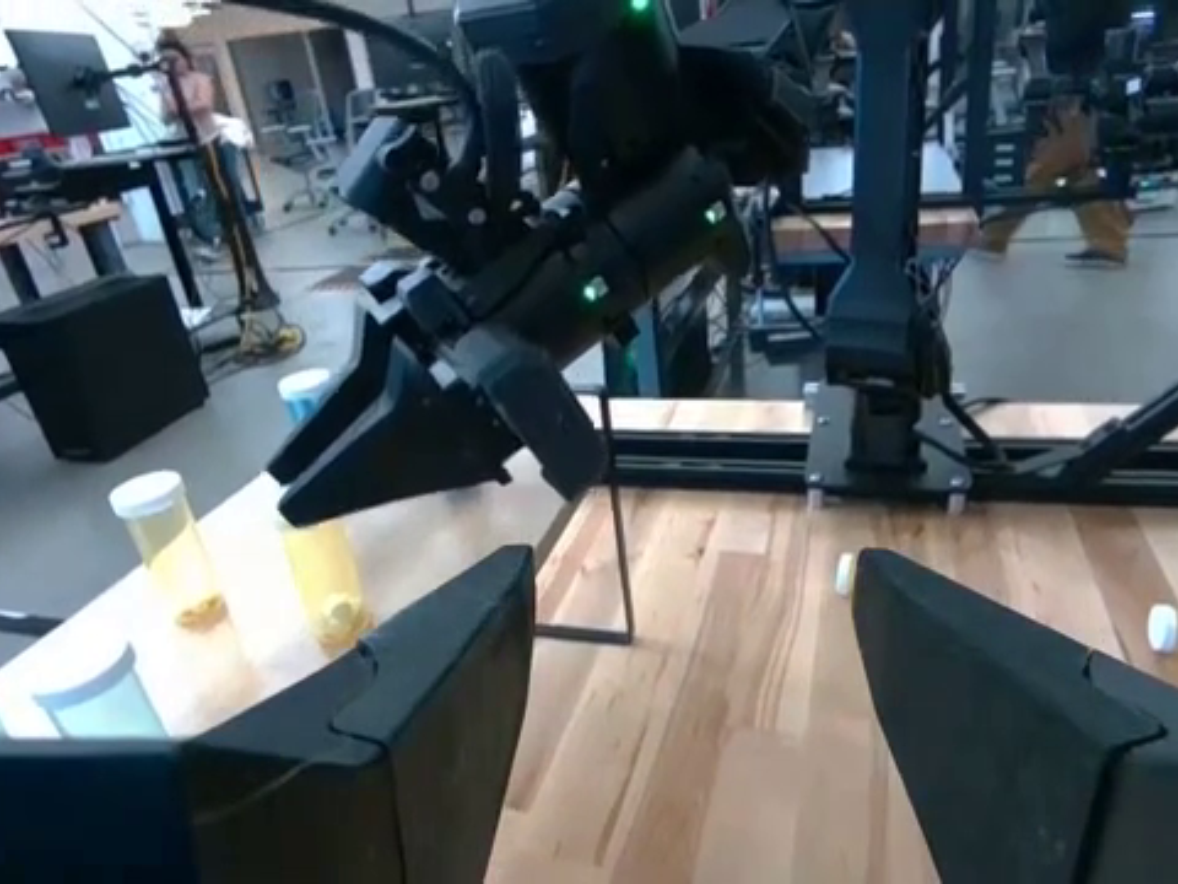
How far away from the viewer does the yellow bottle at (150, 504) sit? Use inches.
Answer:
~12.4 inches
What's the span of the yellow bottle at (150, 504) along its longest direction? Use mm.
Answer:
~68 millimetres
